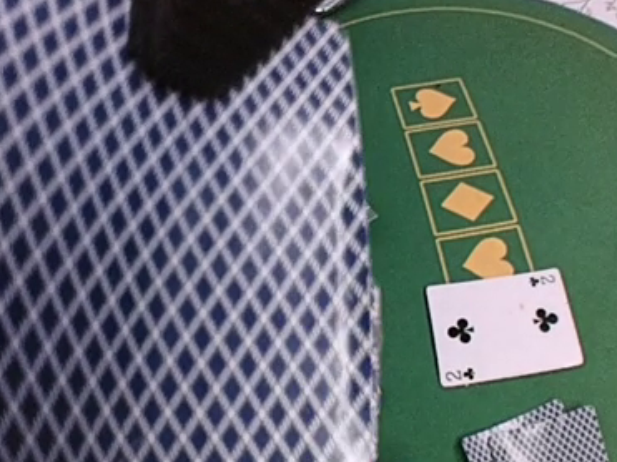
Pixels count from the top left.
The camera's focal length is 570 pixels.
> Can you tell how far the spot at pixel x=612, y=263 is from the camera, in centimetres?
32.0
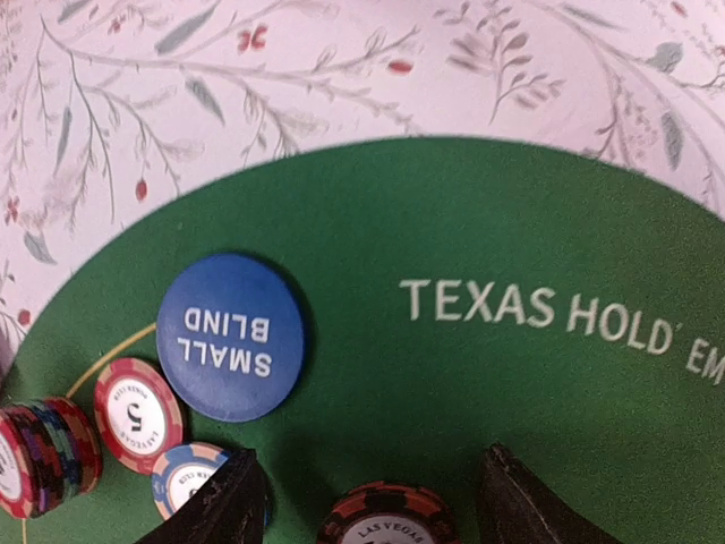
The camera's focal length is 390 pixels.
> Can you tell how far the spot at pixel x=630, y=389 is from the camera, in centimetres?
9.2
